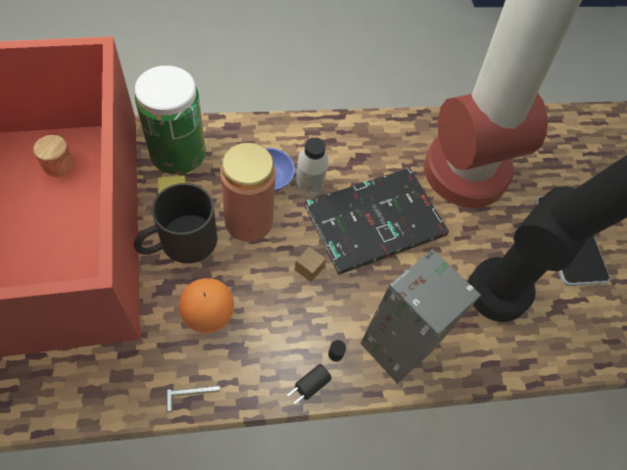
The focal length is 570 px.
How much distance separates the camera from the cap @ <337, 351>? No need to be exact. Around 74 cm
How much distance separates the camera from the book @ <374, 220>? No need to be exact. Around 86 cm
How much distance separates the camera from the jar @ <248, 191>? No need to be exact. Around 72 cm
How much distance separates the camera from point <136, 70>? No need to be exact. Around 184 cm
How much distance separates the camera from point <448, 421>? No need to be exact. Around 138 cm
